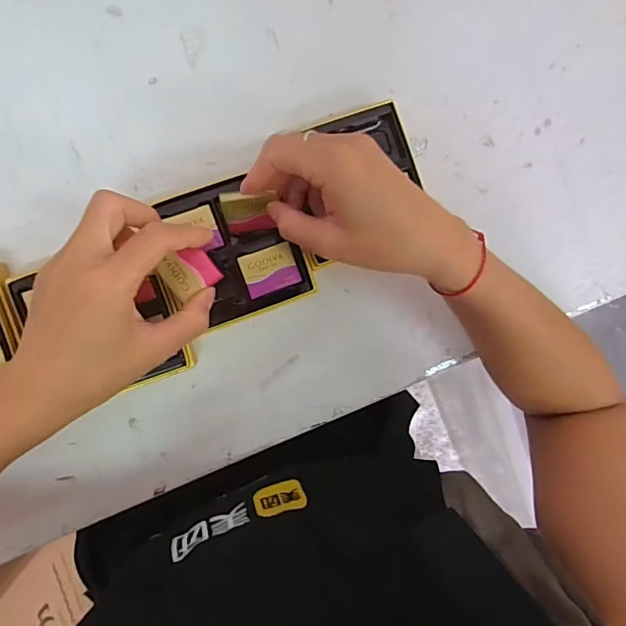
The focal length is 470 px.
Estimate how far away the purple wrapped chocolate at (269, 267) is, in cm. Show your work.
Edges: (244, 279), (295, 261)
Actual size ≈ 3.9 cm
Size in pixels = √((295 − 244)² + (279 − 261)²) = 54 px
Distance = focal length × actual size ÷ size in pixels = 470 × 3.9 ÷ 54 = 33.9 cm
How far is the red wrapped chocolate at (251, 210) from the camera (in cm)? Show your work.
Edges: (219, 199), (277, 199)
Actual size ≈ 3.9 cm
Size in pixels = 277 − 219 = 58 px
Distance = focal length × actual size ÷ size in pixels = 470 × 3.9 ÷ 58 = 31.6 cm
